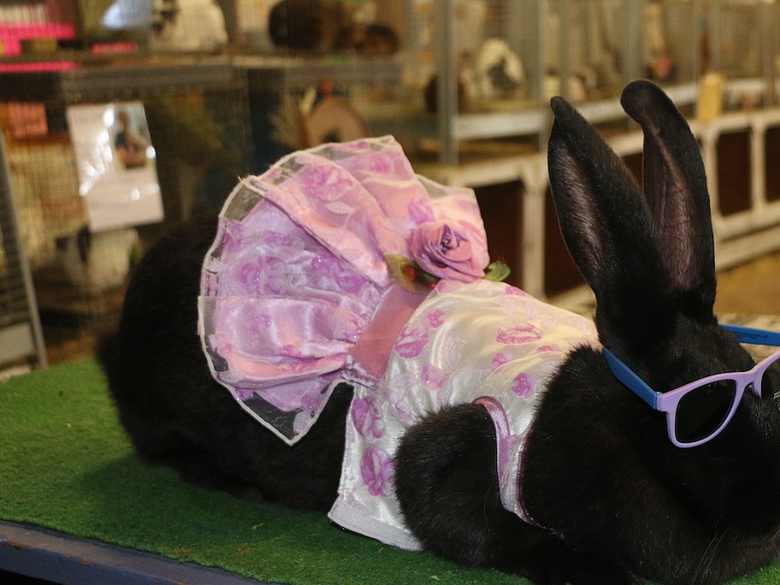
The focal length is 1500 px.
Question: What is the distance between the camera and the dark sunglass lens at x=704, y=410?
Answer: 91.6 cm

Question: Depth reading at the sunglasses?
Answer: 92.0 cm

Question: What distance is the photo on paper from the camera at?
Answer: 197.2 cm

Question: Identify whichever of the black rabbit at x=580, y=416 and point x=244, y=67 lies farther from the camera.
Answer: point x=244, y=67

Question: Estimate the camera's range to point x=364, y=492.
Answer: 106.0 cm

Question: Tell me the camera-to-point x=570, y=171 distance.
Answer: 93.0 cm

